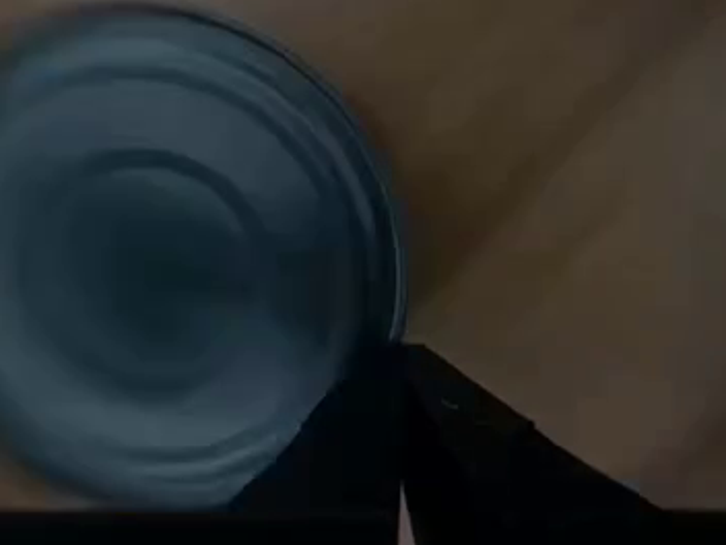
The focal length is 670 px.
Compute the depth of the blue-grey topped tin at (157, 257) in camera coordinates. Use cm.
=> 13.0 centimeters
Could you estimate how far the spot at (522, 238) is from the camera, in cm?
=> 13.0 centimeters
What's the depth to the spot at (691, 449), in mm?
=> 128 millimeters
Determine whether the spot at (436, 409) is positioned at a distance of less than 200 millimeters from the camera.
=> Yes
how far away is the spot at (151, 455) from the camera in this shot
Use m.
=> 0.138 meters
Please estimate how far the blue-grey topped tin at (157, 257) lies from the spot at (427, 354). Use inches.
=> 2.3 inches
